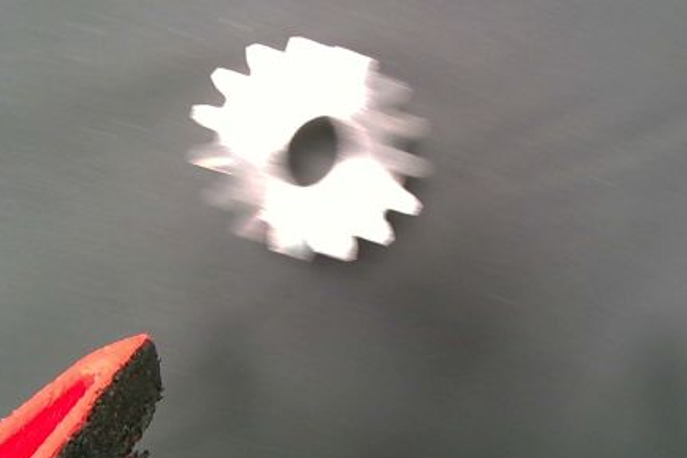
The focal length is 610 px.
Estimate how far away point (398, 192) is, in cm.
13.5
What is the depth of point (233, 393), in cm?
13.9
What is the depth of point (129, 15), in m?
0.130
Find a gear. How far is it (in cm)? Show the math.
Location: (303, 87)
Edges: (305, 257), (312, 42)
Size in the image = sqrt((312 - 305)^2 + (257 - 42)^2) = 215 px
Actual size: about 4.7 cm
Distance from the camera = focal length * actual size / size in the image = 610 * 4.7 / 215 = 13.3 cm
